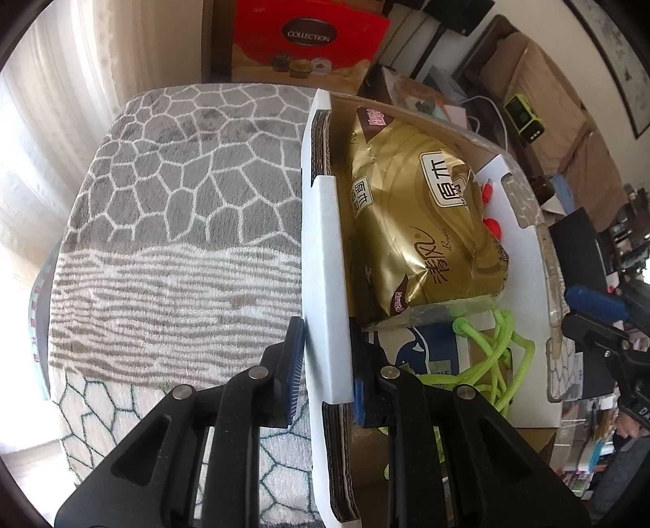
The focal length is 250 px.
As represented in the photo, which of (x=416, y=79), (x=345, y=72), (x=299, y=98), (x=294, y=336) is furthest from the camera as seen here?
(x=416, y=79)

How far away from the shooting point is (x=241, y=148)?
180 millimetres

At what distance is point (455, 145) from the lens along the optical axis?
0.165 meters

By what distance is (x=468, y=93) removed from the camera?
2.239 ft

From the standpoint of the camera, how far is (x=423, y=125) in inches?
6.09

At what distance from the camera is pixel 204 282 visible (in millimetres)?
141

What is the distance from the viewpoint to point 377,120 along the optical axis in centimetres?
13.7

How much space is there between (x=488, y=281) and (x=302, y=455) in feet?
0.480

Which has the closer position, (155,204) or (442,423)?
(442,423)

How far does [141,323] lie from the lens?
0.122m

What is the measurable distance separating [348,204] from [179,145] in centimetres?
15.1

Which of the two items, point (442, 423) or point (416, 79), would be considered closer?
point (442, 423)

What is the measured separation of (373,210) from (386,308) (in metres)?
0.048

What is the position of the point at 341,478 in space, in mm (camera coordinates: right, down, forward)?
(8, 86, 72)

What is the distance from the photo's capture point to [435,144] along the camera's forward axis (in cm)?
12.8

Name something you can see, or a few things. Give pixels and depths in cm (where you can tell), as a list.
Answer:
- white cardboard box (325, 260): 9.4 cm
- lime green cord (499, 365)
- gold tissue pack (422, 227): 10.9 cm
- grey hexagon blanket (183, 195): 15.6 cm

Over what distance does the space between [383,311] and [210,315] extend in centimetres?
9.8

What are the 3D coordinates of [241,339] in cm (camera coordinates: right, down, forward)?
(-4.7, 4.5, 13.6)
